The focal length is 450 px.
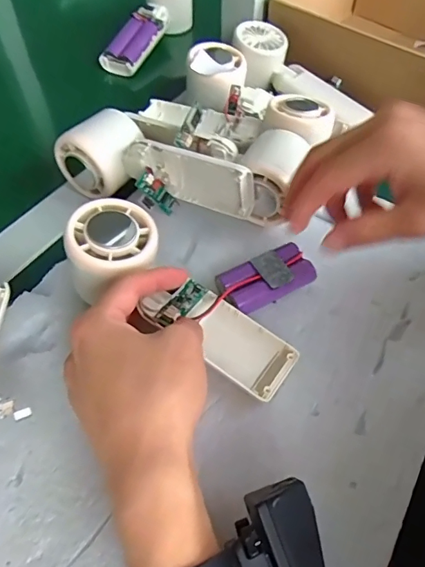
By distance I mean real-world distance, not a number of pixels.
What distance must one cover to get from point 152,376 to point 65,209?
0.233 m

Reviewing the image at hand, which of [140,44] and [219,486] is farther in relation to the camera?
[140,44]

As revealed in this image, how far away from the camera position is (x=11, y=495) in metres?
0.242

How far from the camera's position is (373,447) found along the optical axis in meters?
0.254

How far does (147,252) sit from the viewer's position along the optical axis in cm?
28.1

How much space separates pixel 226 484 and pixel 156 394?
82 millimetres

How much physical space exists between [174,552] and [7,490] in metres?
0.125

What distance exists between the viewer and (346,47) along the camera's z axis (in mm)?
440

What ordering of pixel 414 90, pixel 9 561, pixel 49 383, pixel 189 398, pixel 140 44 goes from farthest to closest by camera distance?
pixel 140 44 → pixel 414 90 → pixel 49 383 → pixel 9 561 → pixel 189 398

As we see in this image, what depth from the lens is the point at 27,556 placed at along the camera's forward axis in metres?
0.224

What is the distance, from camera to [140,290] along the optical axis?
0.854 ft

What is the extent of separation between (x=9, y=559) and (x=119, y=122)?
30.9cm

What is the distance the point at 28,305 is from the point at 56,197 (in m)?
0.121

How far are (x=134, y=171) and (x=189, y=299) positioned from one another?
13.4cm

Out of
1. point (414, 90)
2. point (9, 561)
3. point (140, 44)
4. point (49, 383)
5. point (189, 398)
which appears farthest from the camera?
point (140, 44)

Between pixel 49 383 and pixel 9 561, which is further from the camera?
pixel 49 383

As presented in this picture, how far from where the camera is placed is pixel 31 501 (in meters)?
0.239

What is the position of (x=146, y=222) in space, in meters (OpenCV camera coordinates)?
(-0.042, -0.039, 0.293)

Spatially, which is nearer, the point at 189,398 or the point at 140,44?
the point at 189,398

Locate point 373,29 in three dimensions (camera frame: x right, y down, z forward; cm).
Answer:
(21.6, -33.8, 59.6)

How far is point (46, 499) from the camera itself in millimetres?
240

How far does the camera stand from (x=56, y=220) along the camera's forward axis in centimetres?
37.9

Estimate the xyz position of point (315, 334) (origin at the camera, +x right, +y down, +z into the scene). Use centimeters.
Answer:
(7.2, 3.6, 30.3)
